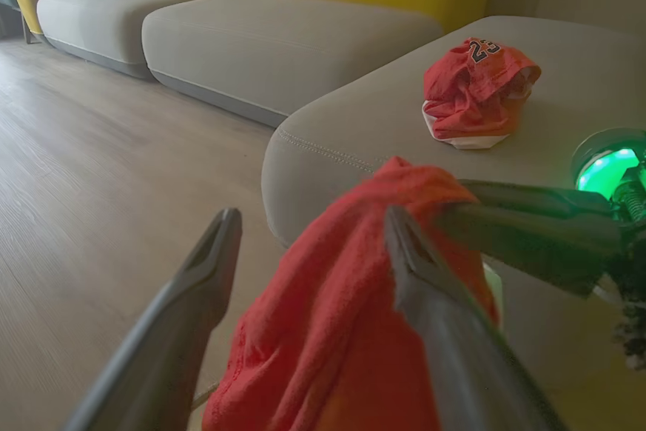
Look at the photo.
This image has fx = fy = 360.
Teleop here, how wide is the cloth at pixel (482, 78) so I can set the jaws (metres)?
0.14 metres
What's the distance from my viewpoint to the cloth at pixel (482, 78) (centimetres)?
45 centimetres
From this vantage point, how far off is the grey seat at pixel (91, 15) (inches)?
66 inches
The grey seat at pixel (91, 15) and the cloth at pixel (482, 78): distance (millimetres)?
1885 millimetres
